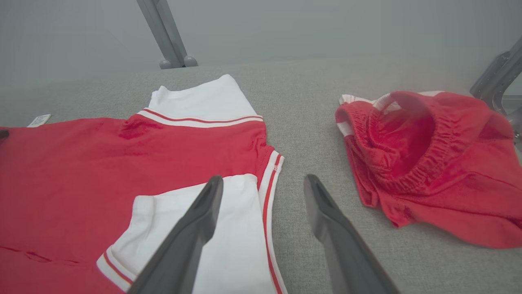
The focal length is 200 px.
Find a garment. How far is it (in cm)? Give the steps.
Position in the image: (437, 170)
Edge pixels: (428, 92), (428, 222)
Size in the image = 222 - 92 = 130 px
Physical size ≈ 10.6 cm
Depth = focal length × physical size / size in the image = 200 × 10.6 / 130 = 16.3 cm
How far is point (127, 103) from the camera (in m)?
0.308
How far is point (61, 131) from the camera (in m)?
0.272
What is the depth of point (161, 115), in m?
0.257
